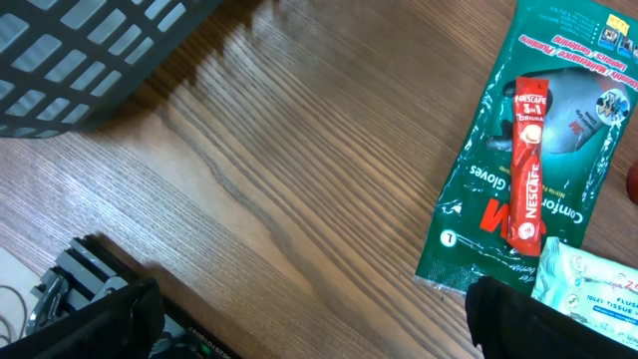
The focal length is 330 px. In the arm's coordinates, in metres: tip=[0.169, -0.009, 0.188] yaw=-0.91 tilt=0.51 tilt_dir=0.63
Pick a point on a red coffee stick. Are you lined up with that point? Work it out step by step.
Red coffee stick: at (530, 100)
Going straight down, the gripper lands at: (315, 228)
Offset right in the image ≈ 0.187 m
Offset up in the image ≈ 0.115 m
Image right, in the arm's axes = (cos(yaw), sin(yaw)) = (cos(-0.91), sin(-0.91)) = (0.614, -0.790)
Image up, in the arm's axes = (-sin(yaw), cos(yaw)) = (0.790, 0.614)
Move = offset right * image right + offset up * image up = 0.187 * (0.614, -0.790) + 0.115 * (0.790, 0.614) = (0.206, -0.077) m
Goal = tip + move = (0.169, -0.009) + (0.206, -0.077) = (0.375, -0.086) m
Distance to move = sqrt(0.206^2 + (-0.077)^2) = 0.220 m
Lined up (within 0.02 m)? 0.220 >= 0.02, so no
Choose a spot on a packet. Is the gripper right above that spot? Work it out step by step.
Packet: at (568, 45)
Going straight down, the gripper lands at: (315, 228)
Offset right in the image ≈ 0.224 m
Offset up in the image ≈ 0.166 m
Image right, in the arm's axes = (cos(yaw), sin(yaw)) = (cos(-0.91), sin(-0.91)) = (0.614, -0.790)
Image up, in the arm's axes = (-sin(yaw), cos(yaw)) = (0.790, 0.614)
Move = offset right * image right + offset up * image up = 0.224 * (0.614, -0.790) + 0.166 * (0.790, 0.614) = (0.269, -0.075) m
Goal = tip + move = (0.169, -0.009) + (0.269, -0.075) = (0.438, -0.084) m
Distance to move = sqrt(0.269^2 + (-0.075)^2) = 0.279 m
Lined up (within 0.02 m)? 0.279 >= 0.02, so no
